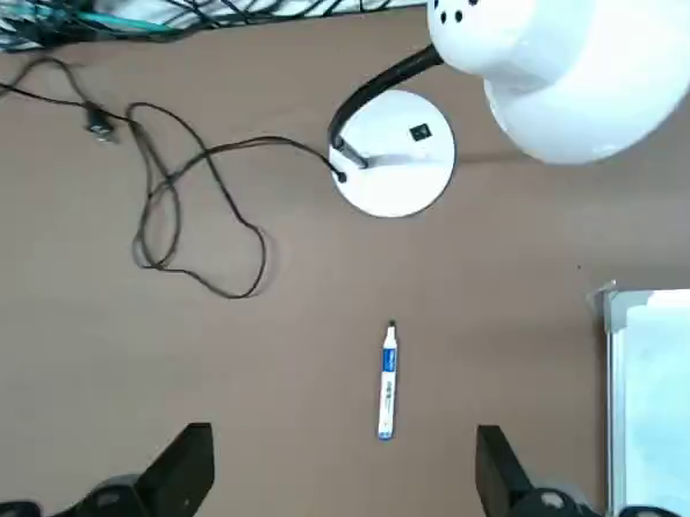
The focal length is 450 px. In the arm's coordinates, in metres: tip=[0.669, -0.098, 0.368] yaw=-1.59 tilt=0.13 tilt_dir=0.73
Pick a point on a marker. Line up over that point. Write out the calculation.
Marker: pixel (388, 374)
Going straight down, the gripper lands at: (396, 318)
Gap right in the image ≈ -0.009 m
Gap up in the image ≈ -0.063 m
Image right, in the arm's axes = (cos(yaw), sin(yaw)) = (cos(-1.59), sin(-1.59)) = (-0.019, -1.000)
Image up, in the arm's axes = (-sin(yaw), cos(yaw)) = (1.000, -0.019)
Move = gap right × image right + gap up × image up = -0.009 × (-0.019, -1.000) + (-0.063) × (1.000, -0.019) = (-0.063, 0.010) m
New position = tip + move = (0.669, -0.098) + (-0.063, 0.010) = (0.606, -0.088) m
Length of the move = √((-0.063)² + 0.010²) = 0.064 m
Lined up before moving (within 0.02 m)? 0.064 ≥ 0.02, so no
